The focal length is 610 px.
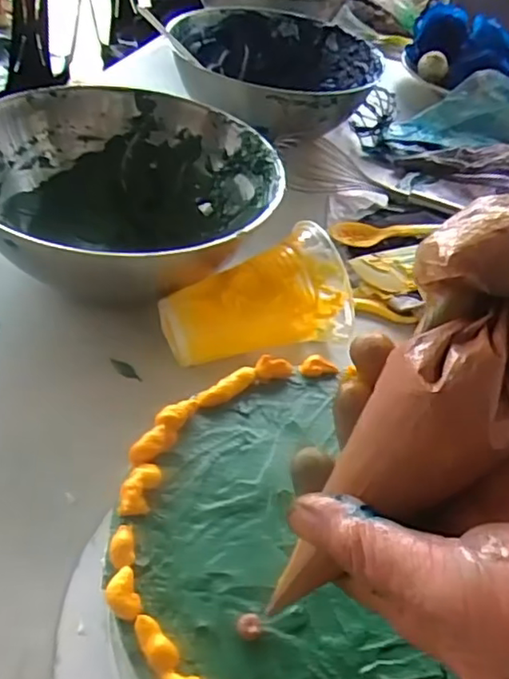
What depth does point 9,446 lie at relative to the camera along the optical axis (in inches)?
14.54

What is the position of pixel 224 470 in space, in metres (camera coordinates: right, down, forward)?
(-0.014, 0.058, 0.274)

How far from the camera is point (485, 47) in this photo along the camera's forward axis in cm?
82.5

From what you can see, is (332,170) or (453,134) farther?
(453,134)

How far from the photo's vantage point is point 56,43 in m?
1.736

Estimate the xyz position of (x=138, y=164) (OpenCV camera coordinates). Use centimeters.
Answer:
(-10.8, -16.4, 55.5)

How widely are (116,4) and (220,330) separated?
1.893 meters

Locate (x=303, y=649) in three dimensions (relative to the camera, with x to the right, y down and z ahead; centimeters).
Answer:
(1.7, 11.1, 22.3)

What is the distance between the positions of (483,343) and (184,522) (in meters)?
0.141

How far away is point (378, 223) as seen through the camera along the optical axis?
1.942 feet

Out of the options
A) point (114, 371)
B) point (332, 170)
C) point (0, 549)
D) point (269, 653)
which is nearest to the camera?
point (269, 653)

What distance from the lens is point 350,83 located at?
2.459 ft

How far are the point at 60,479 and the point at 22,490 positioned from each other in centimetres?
2.1

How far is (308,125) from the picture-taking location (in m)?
0.631

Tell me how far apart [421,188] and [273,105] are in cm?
19.1

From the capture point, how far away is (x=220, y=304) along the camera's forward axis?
0.401 meters

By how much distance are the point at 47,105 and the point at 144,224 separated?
0.427ft

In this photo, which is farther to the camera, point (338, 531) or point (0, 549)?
point (0, 549)

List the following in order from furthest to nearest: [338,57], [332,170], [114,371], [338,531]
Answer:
1. [338,57]
2. [332,170]
3. [114,371]
4. [338,531]

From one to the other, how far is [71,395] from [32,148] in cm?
23.8

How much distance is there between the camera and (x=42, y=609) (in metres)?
0.297

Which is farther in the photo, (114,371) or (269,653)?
(114,371)

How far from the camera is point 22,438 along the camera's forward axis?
1.229 ft
